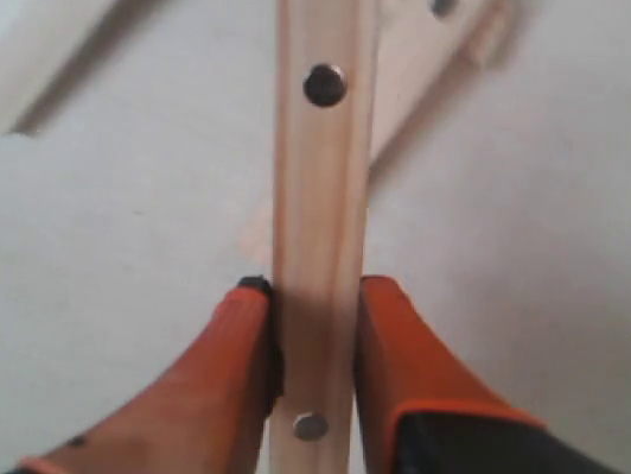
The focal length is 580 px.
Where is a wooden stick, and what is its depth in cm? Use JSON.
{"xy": [327, 21], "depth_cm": 8.6}
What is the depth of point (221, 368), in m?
0.078
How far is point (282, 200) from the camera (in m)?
0.095
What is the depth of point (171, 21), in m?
0.163
